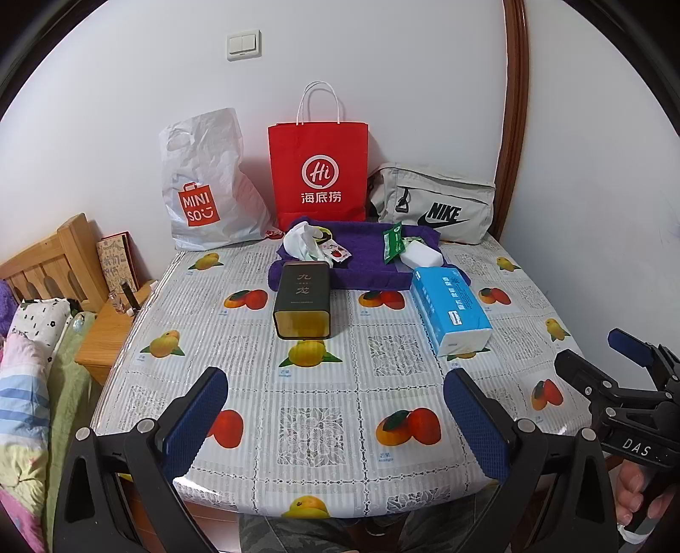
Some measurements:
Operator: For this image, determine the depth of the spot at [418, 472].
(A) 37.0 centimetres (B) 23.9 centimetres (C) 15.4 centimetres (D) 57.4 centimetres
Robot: (B)
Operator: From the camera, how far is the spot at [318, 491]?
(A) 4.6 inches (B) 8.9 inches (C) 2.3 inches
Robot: (B)
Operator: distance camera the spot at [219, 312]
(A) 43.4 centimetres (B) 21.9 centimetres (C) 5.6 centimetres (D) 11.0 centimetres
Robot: (A)
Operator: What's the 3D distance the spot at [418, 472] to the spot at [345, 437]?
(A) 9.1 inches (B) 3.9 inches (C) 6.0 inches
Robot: (B)
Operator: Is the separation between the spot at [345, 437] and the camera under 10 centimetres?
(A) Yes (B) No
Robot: (B)
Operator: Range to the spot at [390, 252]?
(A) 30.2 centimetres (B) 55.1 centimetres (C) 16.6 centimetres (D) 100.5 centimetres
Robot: (B)
